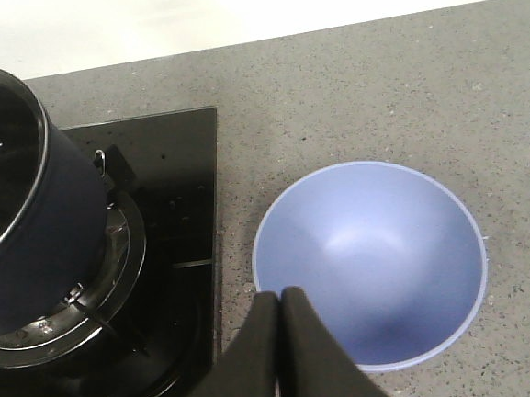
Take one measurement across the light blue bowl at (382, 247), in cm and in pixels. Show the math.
Physical size ≈ 14.9 cm
Edge pixels: (287, 189), (466, 327)
Size in pixels = √((466 - 287)² + (327 - 189)²) = 226 px
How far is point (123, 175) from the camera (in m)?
0.42
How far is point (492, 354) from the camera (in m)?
0.32
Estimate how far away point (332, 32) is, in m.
0.54
